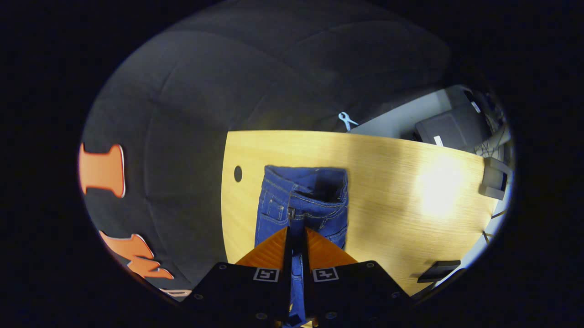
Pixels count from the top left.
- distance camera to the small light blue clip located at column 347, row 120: 77.1 centimeters
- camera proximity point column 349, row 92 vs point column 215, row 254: Point column 215, row 254
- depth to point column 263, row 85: 45.4 centimeters
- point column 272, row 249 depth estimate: 9.8 centimeters
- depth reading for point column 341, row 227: 20.2 centimeters
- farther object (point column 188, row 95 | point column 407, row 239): Point column 188, row 95
